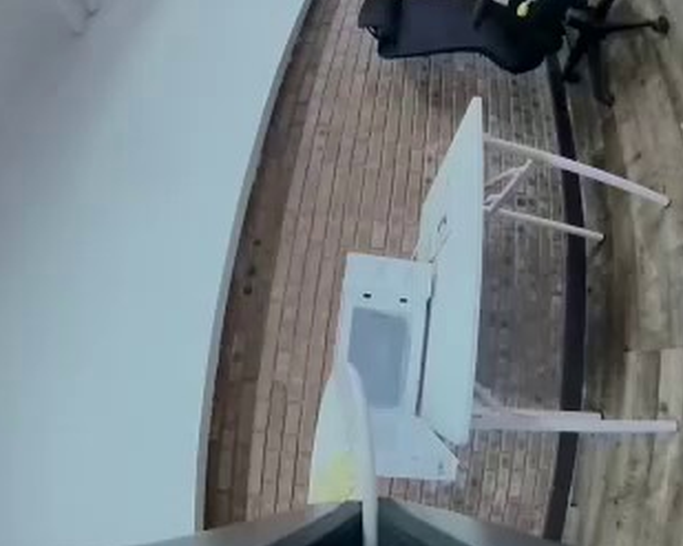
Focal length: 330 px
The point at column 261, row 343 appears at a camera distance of 119.4 cm.
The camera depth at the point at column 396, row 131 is 144.1 cm.
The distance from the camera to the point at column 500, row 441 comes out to 105.0 cm.
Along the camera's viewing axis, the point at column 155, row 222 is 118.8 cm out.
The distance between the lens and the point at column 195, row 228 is 117.5 cm.
